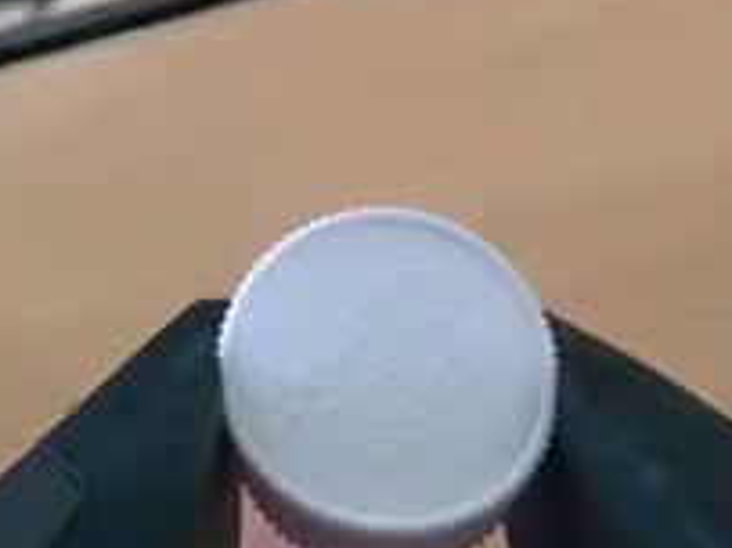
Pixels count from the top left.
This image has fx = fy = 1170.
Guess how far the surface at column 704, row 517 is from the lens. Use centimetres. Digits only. 7.0
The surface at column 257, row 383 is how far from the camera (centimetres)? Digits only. 9.0
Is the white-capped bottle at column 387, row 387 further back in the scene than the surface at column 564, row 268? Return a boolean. false
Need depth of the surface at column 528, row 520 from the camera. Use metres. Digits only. 0.095
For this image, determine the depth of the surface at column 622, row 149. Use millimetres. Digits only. 198
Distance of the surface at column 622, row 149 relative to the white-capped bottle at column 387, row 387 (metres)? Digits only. 0.118
